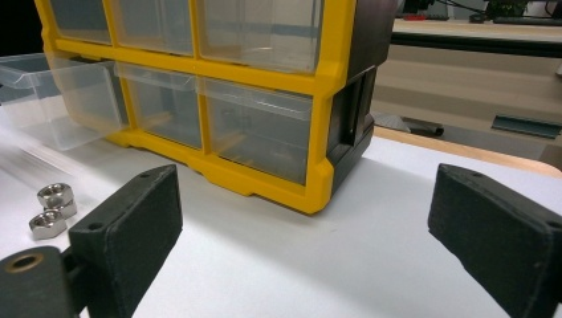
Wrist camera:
Input: camera to pixel (333, 259) distance pls
Give it in millimeters. Reply in plain English.
Output: Maybe 211 mm.
Input: camera to the nuts at (52, 215) distance pls
Give it in millimeters. Reply in plain English.
Output: Maybe 228 mm.
Input: camera to the organizer at (318, 133) distance pls
Give it in millimeters. Reply in plain English.
Output: Maybe 212 mm.
Input: camera to pixel (27, 289) distance pls
Give it in millimeters. Reply in plain English.
Output: Maybe 51 mm.
